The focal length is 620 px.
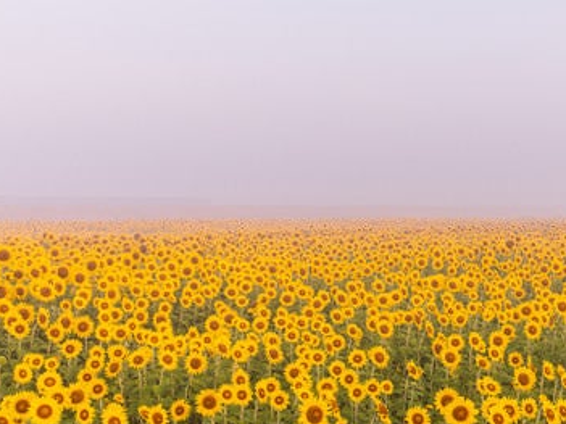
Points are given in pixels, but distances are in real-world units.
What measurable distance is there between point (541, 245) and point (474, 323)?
1627 cm

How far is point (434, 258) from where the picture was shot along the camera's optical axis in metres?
24.3

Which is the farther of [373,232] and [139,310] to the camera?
[373,232]

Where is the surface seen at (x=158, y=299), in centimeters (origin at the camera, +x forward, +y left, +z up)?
(1725, 309, -234)

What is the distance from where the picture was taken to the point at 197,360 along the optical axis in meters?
10.5

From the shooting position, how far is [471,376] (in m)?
11.7

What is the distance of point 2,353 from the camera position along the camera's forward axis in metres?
13.8

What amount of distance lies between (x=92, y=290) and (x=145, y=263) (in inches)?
140

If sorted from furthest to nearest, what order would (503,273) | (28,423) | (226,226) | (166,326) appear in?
(226,226) > (503,273) > (166,326) > (28,423)

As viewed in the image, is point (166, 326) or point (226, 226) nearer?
point (166, 326)

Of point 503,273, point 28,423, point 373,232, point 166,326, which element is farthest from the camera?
point 373,232

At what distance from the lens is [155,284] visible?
17.3 metres

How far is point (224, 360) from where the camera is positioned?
463 inches

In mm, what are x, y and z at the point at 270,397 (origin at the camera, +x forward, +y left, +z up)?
(8761, 133, -2609)

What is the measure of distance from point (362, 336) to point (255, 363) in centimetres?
285

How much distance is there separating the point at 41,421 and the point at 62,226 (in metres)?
65.0

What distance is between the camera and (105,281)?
16.6m

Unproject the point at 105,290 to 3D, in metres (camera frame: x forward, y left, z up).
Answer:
(15.65, 3.96, -1.91)

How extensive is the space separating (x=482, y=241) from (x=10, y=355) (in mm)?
26549

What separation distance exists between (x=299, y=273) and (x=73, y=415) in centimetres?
1225

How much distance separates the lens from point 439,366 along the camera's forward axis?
12298mm

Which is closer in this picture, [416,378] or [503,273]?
[416,378]

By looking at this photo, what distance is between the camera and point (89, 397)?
8.47m
